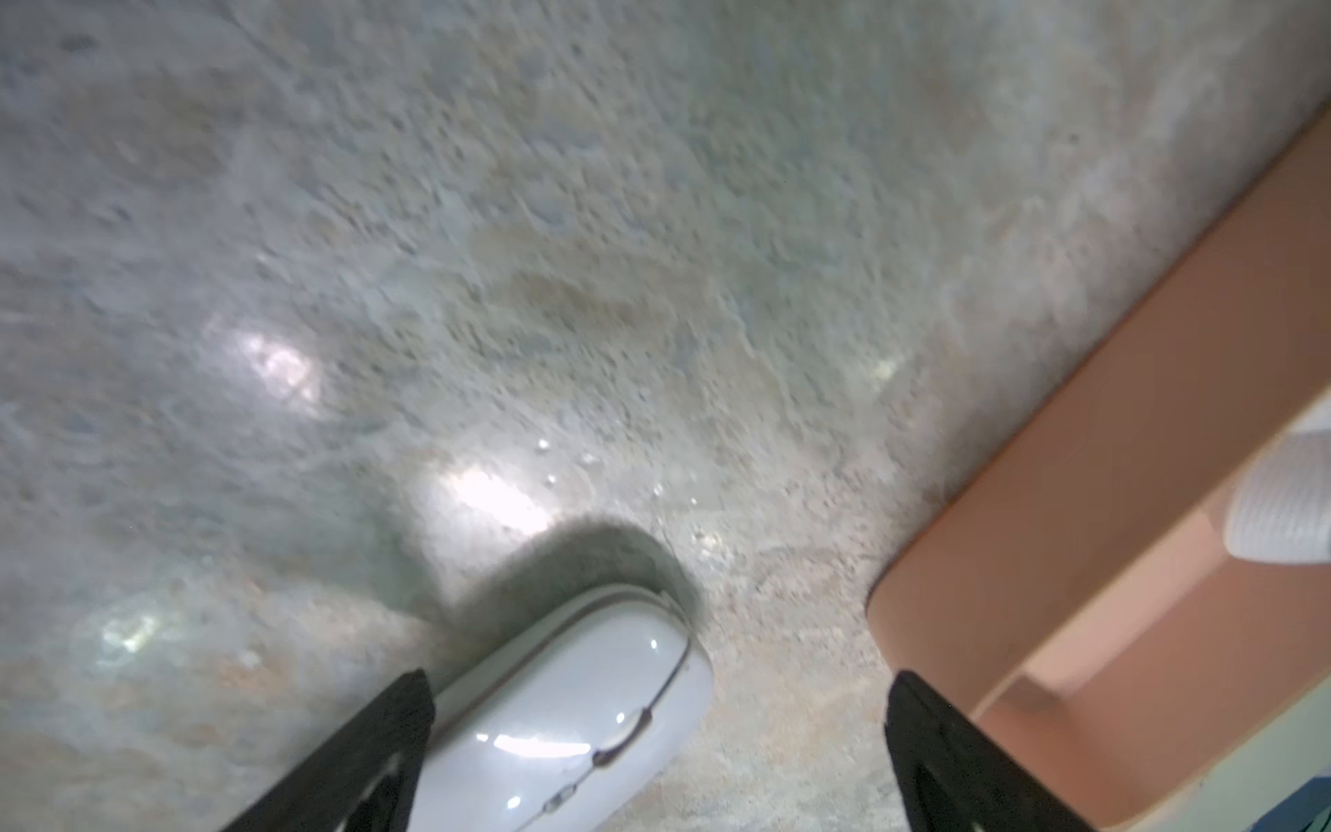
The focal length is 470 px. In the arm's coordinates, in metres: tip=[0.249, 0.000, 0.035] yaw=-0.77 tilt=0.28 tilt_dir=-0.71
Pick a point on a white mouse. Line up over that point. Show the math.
White mouse: at (579, 708)
Going straight down, the gripper lands at: (644, 644)
Error right in the picture ≈ -0.016 m
Error up in the picture ≈ -0.010 m
Picture right, in the arm's axes = (cos(yaw), sin(yaw)) = (cos(-0.77), sin(-0.77)) = (0.718, -0.696)
Picture up, in the arm's axes = (-sin(yaw), cos(yaw)) = (0.696, 0.718)
Move = error right · picture right + error up · picture up = -0.016 · (0.718, -0.696) + (-0.010) · (0.696, 0.718) = (-0.018, 0.004) m
Target = tip + move = (0.249, 0.000) + (-0.018, 0.004) = (0.231, 0.004) m
Distance to move = √((-0.018)² + 0.004²) = 0.018 m
Lined up already (within 0.02 m)? 0.018 < 0.02, so yes
